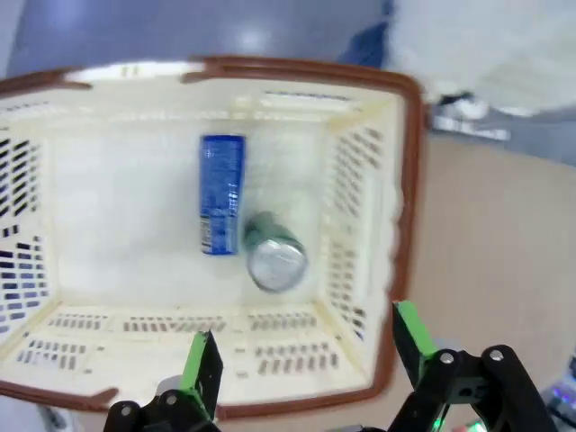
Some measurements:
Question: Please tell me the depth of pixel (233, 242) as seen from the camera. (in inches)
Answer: approximately 13.6 inches

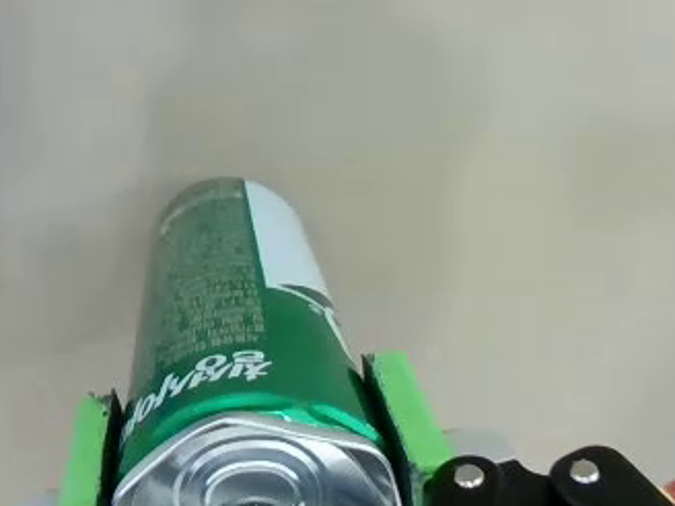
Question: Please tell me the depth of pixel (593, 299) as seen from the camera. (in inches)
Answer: approximately 11.9 inches

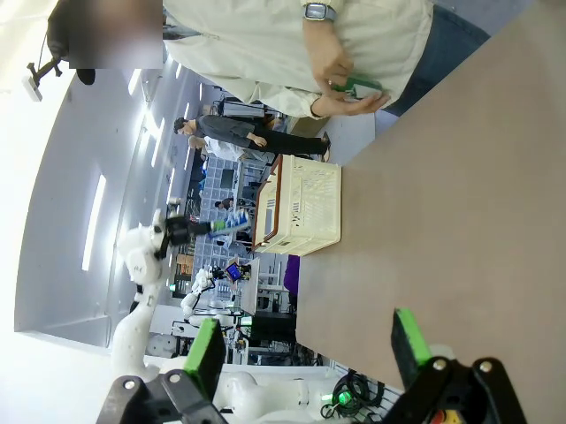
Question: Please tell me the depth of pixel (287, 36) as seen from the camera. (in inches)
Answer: approximately 25.0 inches

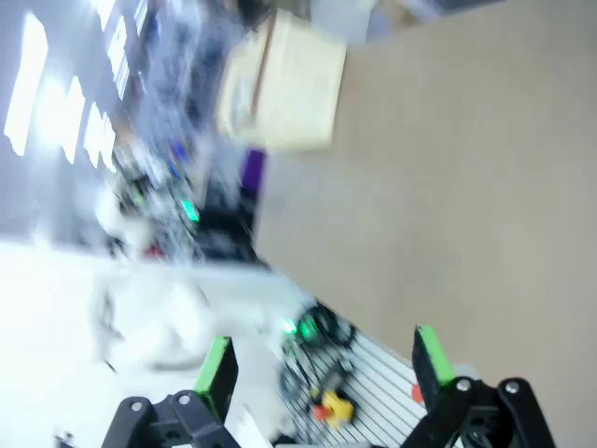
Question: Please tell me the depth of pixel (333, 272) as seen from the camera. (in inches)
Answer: approximately 28.9 inches

